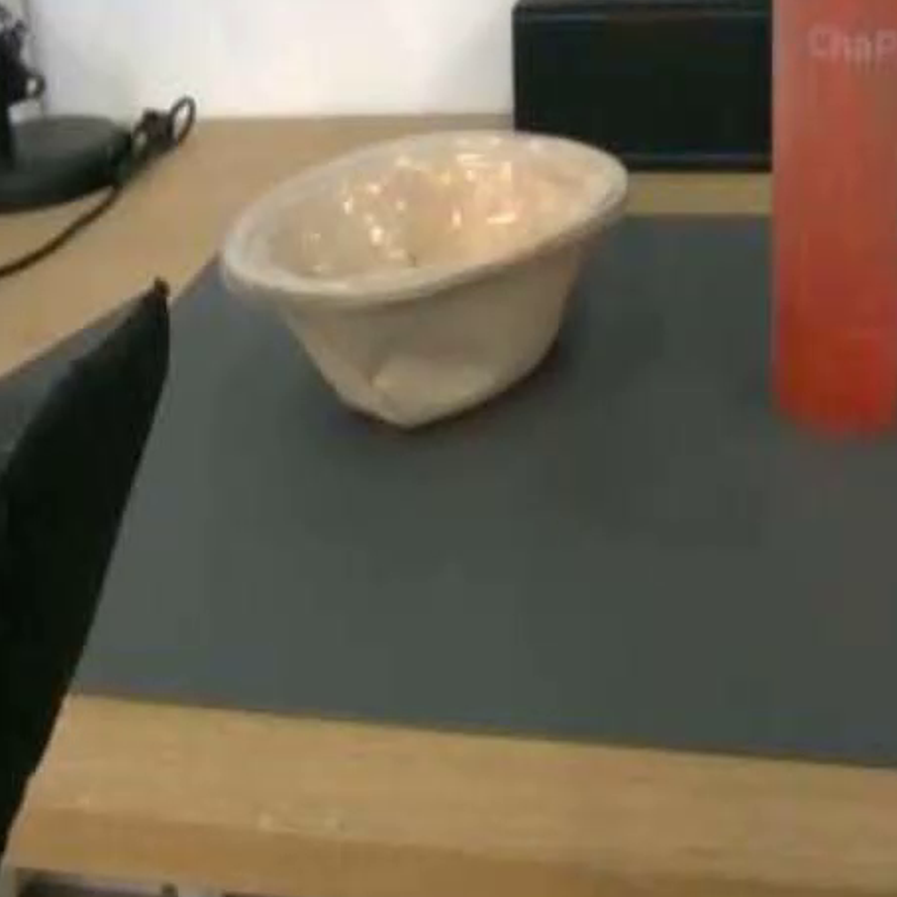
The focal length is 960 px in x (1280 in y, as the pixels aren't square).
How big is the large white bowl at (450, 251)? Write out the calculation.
Physical size: about 13.2 cm
Edges: (353, 155), (548, 347)
Size in the image = sqrt((548 - 353)^2 + (347 - 155)^2) = 274 px
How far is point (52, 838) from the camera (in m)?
0.286
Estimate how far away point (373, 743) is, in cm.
29.2
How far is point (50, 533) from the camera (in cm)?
9.4
